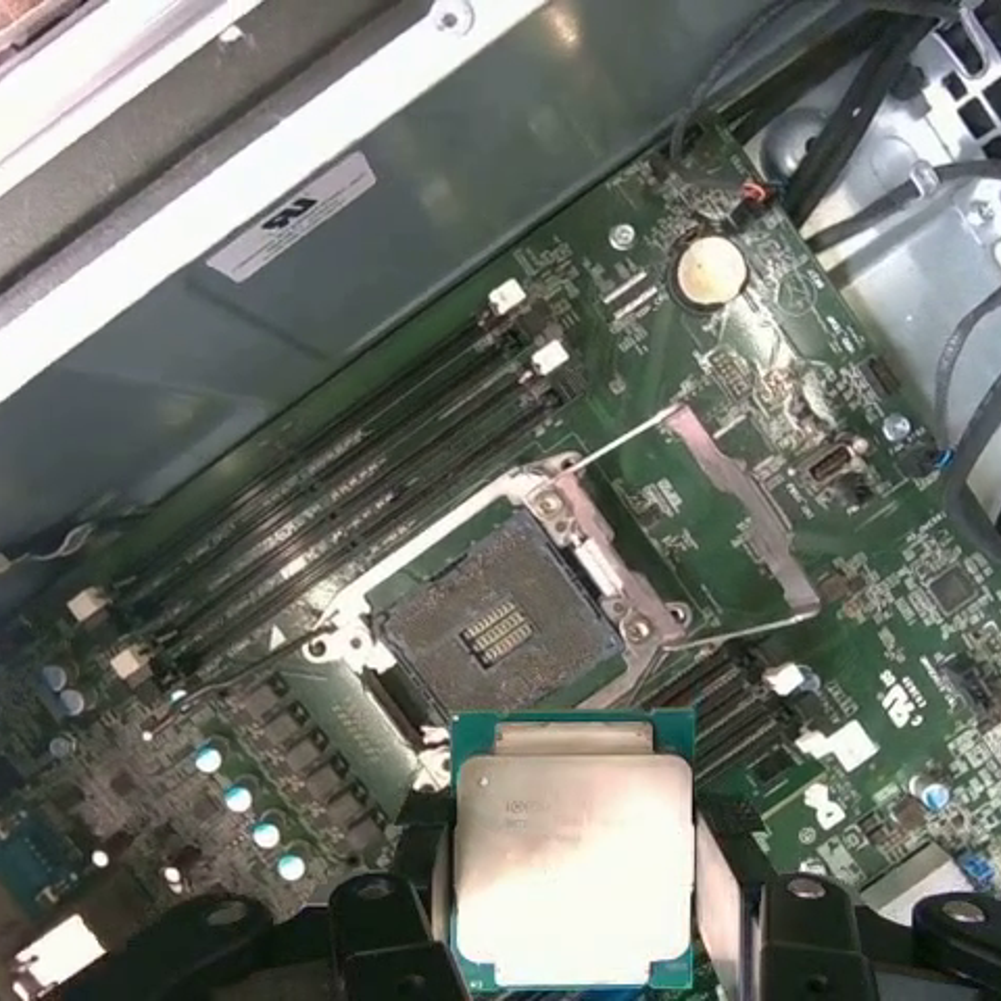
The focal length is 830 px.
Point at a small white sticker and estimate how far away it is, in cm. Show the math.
Location: (349, 178)
Endpoints: (219, 272), (367, 164)
Span in the image = √((367 - 219)² + (272 - 164)²) = 183 px
Real span ≈ 3.0 cm
Distance = focal length × real span / span in the image = 830 × 3.0 / 183 = 13.6 cm
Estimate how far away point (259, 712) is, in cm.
24.6
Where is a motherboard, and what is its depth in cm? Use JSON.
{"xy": [632, 474], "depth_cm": 25.1}
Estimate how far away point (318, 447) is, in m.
0.246
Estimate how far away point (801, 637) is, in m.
0.256
